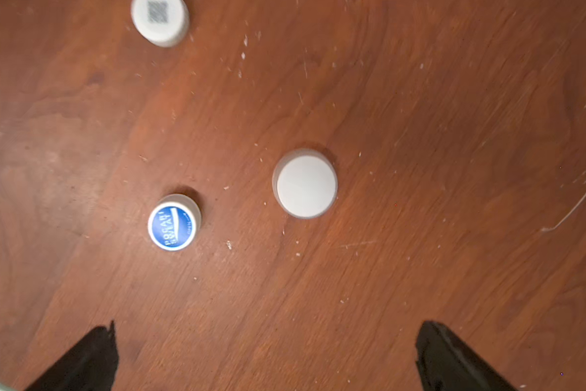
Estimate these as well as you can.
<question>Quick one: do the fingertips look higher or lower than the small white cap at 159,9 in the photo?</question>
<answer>lower</answer>
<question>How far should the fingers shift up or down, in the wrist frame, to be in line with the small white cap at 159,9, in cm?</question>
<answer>7.3 up</answer>
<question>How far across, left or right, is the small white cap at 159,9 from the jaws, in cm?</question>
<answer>6.5 to the left</answer>
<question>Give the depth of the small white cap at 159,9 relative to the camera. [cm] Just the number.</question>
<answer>19.0</answer>
